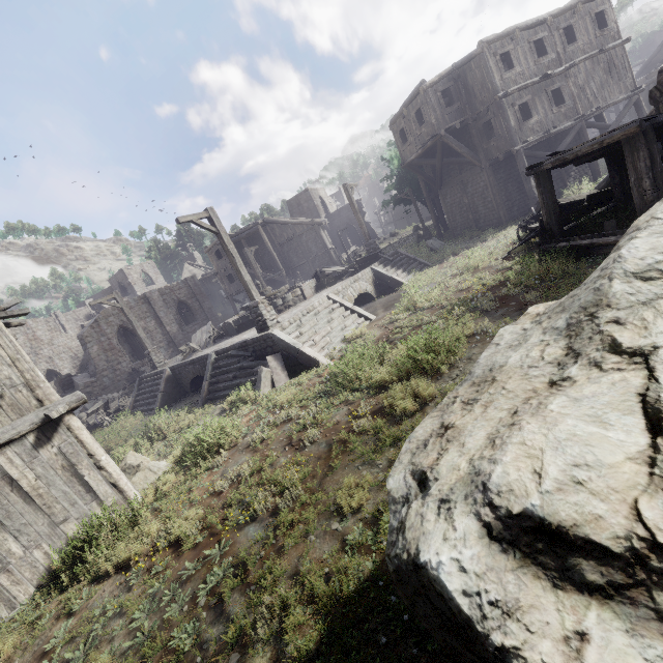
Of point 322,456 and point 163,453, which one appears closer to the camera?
point 322,456

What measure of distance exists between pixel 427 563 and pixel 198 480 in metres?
6.86

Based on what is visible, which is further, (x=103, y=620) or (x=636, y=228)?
(x=103, y=620)

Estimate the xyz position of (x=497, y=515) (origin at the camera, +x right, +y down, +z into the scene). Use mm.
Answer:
(648, 716, 1291)

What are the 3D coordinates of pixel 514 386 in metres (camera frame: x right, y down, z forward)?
(1.12, 0.34, 2.03)

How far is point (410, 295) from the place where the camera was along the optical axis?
1221cm

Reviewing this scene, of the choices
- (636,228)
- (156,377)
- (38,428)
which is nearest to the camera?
(636,228)

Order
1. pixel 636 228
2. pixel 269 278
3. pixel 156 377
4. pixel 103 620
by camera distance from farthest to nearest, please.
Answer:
pixel 269 278 → pixel 156 377 → pixel 103 620 → pixel 636 228

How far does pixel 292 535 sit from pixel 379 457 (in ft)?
5.18

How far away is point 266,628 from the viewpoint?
3.21 metres

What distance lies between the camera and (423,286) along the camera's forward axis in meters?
15.0

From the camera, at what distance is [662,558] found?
105cm

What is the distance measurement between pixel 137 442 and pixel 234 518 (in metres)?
8.26

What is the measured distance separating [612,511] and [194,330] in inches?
1565

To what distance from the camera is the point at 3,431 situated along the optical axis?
19.5 feet

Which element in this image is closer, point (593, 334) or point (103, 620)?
point (593, 334)

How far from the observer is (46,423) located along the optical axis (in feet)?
21.1

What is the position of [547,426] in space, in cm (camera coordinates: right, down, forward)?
(99, 43, 152)

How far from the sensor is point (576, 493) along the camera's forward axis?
4.00 feet

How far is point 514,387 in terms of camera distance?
2.02m

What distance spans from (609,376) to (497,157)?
22873mm

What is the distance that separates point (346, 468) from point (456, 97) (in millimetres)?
22798

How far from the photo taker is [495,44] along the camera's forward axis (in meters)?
17.6
